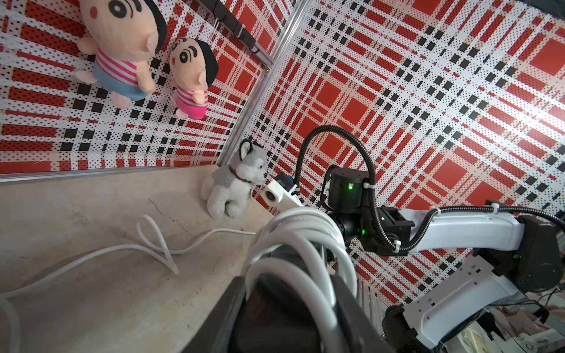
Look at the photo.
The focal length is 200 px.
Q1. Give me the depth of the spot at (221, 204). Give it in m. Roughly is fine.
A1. 0.58

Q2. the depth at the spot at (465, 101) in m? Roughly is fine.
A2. 0.61

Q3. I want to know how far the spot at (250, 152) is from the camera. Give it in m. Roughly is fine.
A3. 0.56

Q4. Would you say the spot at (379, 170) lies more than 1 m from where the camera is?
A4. no

